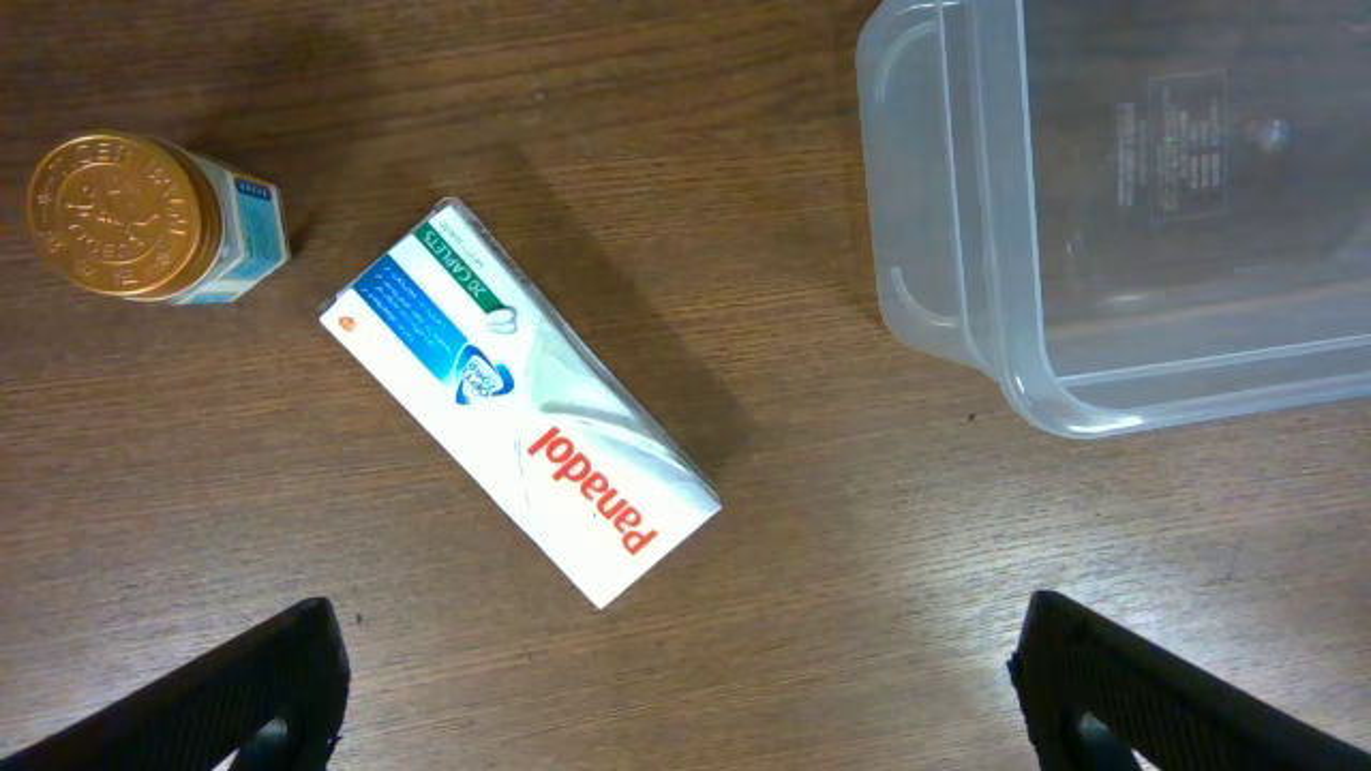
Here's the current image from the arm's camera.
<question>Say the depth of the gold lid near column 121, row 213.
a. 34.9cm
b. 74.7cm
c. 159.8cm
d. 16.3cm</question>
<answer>d</answer>
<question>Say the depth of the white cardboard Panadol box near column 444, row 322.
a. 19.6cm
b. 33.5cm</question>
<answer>a</answer>
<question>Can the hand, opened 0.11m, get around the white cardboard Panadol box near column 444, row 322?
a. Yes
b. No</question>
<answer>a</answer>
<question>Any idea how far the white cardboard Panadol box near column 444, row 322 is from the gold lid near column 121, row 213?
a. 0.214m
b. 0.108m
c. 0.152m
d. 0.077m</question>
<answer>d</answer>
